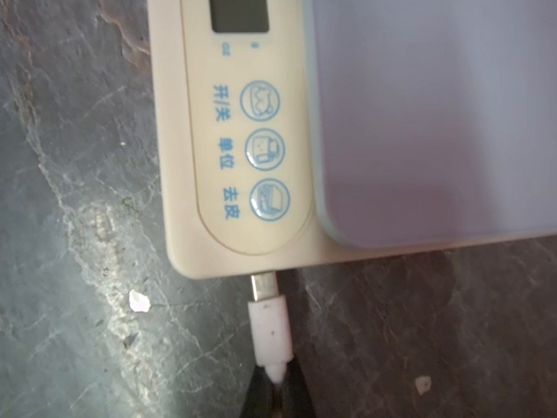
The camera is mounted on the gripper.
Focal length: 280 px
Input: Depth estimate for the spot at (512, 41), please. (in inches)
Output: About 4 inches
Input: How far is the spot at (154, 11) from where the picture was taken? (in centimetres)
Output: About 8 centimetres
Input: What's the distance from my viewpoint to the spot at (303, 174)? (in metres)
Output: About 0.09 metres
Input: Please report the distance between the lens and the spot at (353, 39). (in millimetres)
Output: About 85 millimetres
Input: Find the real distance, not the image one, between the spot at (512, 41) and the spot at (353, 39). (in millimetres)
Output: About 57 millimetres
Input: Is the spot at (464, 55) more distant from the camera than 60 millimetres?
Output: Yes
